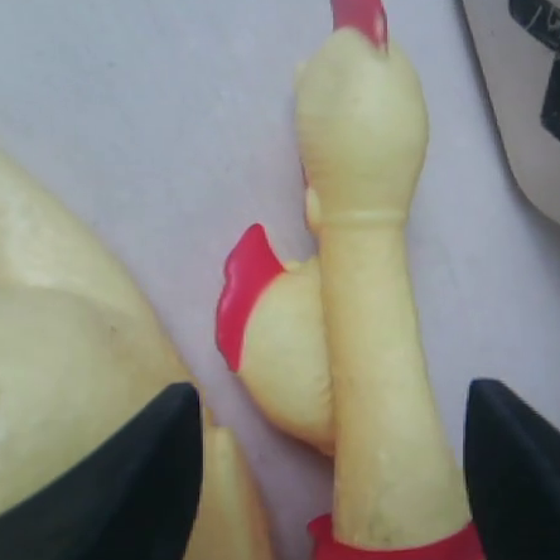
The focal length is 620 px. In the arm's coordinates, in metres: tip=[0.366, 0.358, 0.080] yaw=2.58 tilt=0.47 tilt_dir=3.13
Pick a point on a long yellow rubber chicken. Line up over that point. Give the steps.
Long yellow rubber chicken: at (318, 333)
Going straight down, the gripper lands at: (234, 340)
Gap right in the image ~ 0.023 m
Gap up in the image ~ 0.003 m
Image right, in the arm's axes = (cos(yaw), sin(yaw)) = (cos(2.58), sin(2.58)) = (-0.846, 0.533)
Image up, in the arm's axes = (-sin(yaw), cos(yaw)) = (-0.533, -0.846)
Move = gap right * image right + gap up * image up = 0.023 * (-0.846, 0.533) + 0.003 * (-0.533, -0.846) = (-0.021, 0.010) m
New position = tip + move = (0.366, 0.358) + (-0.021, 0.010) = (0.345, 0.368) m
Length of the move = sqrt((-0.021)**2 + 0.010**2) = 0.023 m
Lined up before moving (within 0.02 m)? 0.023 >= 0.02, so no
